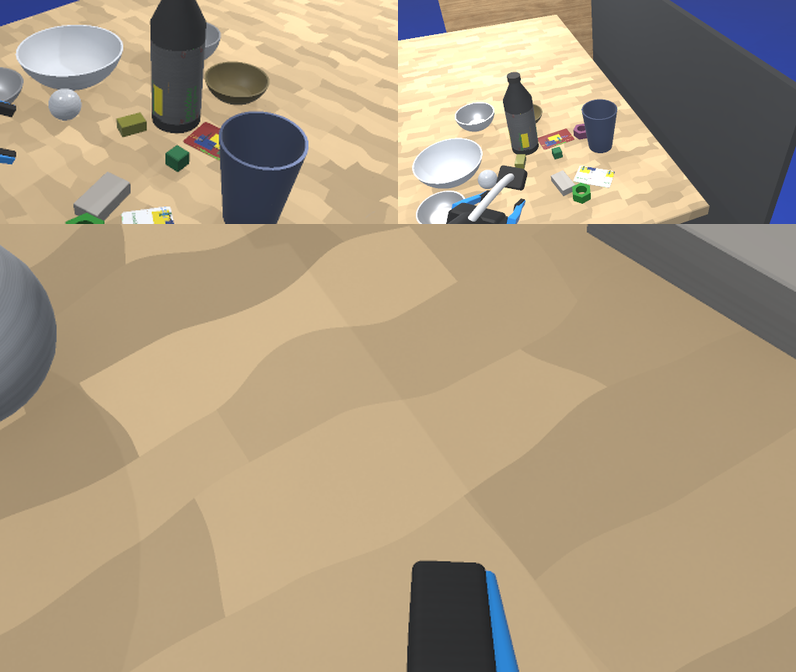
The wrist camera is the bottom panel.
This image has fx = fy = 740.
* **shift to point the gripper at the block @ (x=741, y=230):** right: 98 millimeters, up: 32 millimeters
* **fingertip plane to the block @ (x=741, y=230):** 71 millimeters
